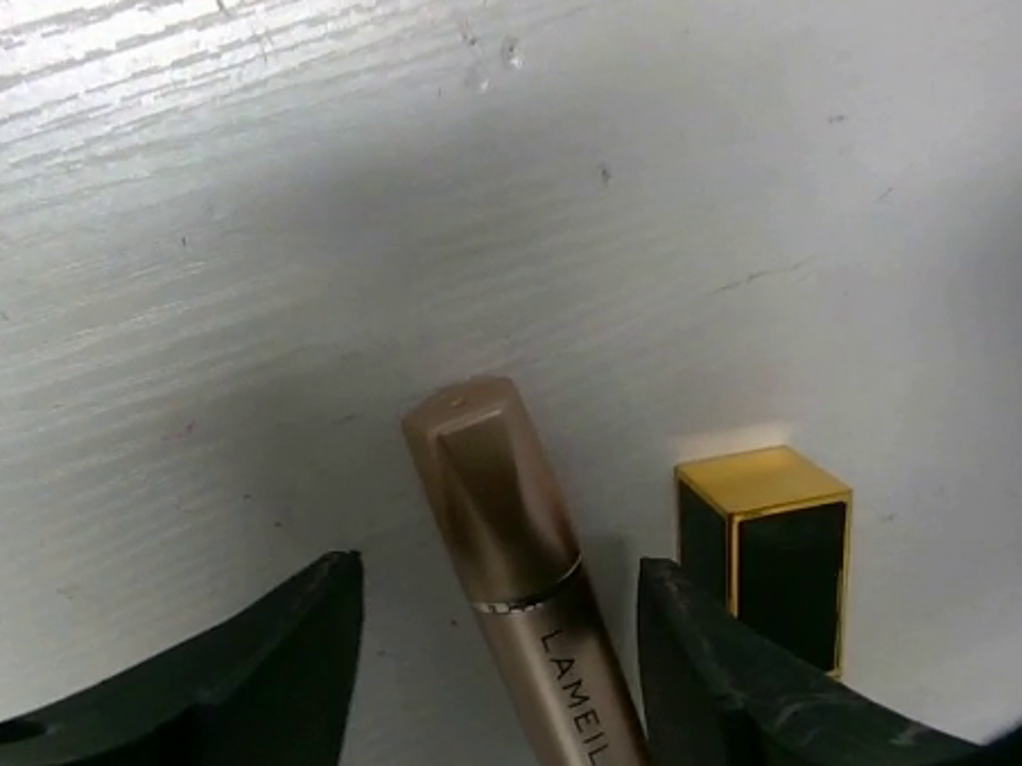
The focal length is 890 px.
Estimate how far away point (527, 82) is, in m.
0.131
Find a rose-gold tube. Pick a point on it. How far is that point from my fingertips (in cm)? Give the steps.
Where the fingertips would meet: at (496, 576), depth ~ 14.9 cm
Rose-gold tube: at (487, 477), depth ~ 13.3 cm
Ahead = object depth - fingertip depth = 13.3 - 14.9 = -1.6 cm
Right of the fingertips ~ -0.1 cm
Down from the fingertips ~ -1.6 cm
Distance = sqrt(ahead**2 + right**2 + down**2) = sqrt((-1.6)**2 + (-0.1)**2 + (-1.6)**2) = 2.3 cm
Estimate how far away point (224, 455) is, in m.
0.140
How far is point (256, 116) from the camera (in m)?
0.124
